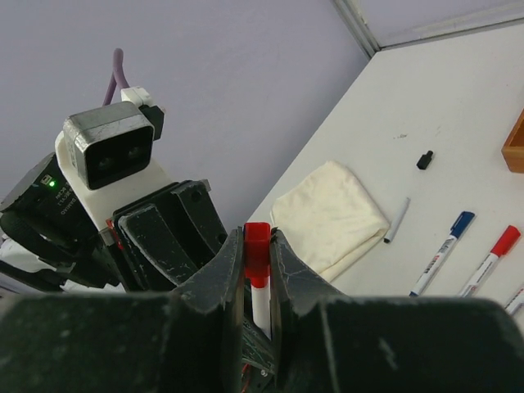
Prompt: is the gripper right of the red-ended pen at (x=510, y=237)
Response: No.

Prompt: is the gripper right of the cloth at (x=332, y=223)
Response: No.

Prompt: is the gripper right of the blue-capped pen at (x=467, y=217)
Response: No.

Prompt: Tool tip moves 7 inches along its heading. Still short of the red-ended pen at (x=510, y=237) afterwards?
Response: No.

